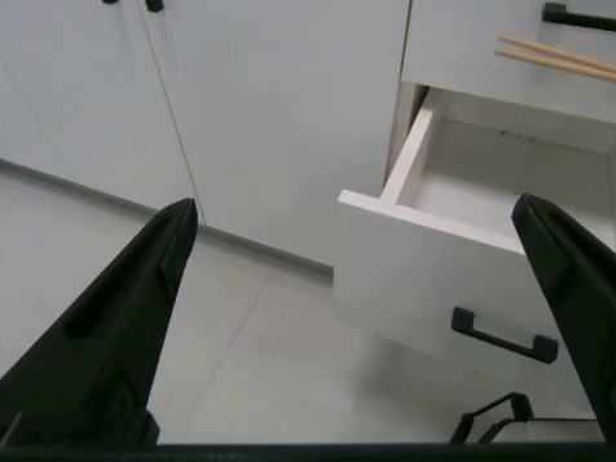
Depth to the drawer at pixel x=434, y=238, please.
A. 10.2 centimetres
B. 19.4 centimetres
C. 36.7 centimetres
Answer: C
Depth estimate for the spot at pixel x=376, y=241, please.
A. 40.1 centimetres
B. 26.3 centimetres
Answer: A
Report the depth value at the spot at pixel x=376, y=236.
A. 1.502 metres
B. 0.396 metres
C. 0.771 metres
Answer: B
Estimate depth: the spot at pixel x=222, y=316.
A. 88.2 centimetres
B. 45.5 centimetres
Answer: A
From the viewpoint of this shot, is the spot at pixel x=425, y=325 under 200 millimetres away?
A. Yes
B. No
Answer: B
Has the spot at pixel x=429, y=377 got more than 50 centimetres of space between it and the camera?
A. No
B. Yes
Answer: B
